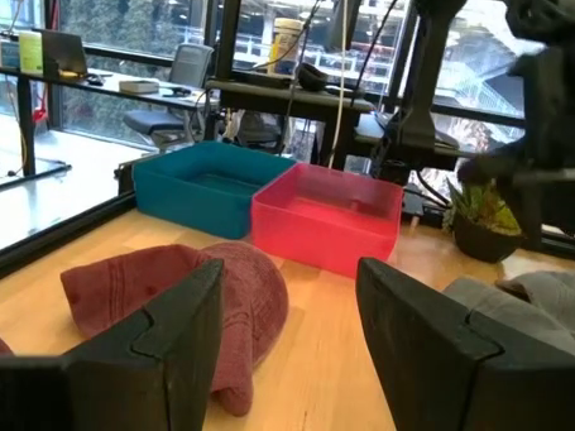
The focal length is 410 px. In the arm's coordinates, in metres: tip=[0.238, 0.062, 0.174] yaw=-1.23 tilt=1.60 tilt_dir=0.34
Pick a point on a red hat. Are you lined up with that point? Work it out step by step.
Red hat: pixel (110, 286)
Spot straight below the gripper: below the picture
Error right in the picture ≈ -0.114 m
Error up in the picture ≈ 0.217 m
Picture right, in the arm's axes = (cos(yaw), sin(yaw)) = (cos(-1.23), sin(-1.23)) = (0.334, -0.942)
Picture up, in the arm's axes = (-sin(yaw), cos(yaw)) = (0.942, 0.334)
Move = error right × picture right + error up × picture up = -0.114 × (0.334, -0.942) + 0.217 × (0.942, 0.334) = (0.166, 0.180) m
Target = tip + move = (0.238, 0.062) + (0.166, 0.180) = (0.404, 0.242) m
Length of the move = √(0.166² + 0.180²) = 0.245 m
Lined up (within 0.02 m)? 0.245 ≥ 0.02, so no
